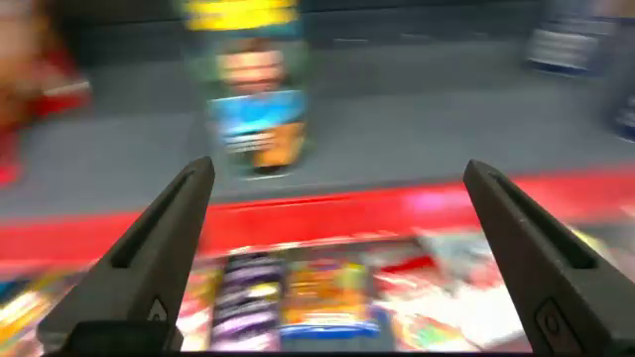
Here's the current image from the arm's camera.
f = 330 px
Which is closest to the camera between the point at (393,270) and the point at (478,50)?
A) the point at (478,50) B) the point at (393,270)
Answer: A) the point at (478,50)
Which is closest to the camera between the point at (366,330) and the green can at (252,109)?
A) the green can at (252,109) B) the point at (366,330)
Answer: A) the green can at (252,109)
Which is closest to the camera between the point at (165,128) and the point at (484,51)?
A) the point at (165,128) B) the point at (484,51)
Answer: A) the point at (165,128)
Which is closest to the camera between the point at (488,291) and the point at (317,84)?
A) the point at (317,84) B) the point at (488,291)
Answer: A) the point at (317,84)
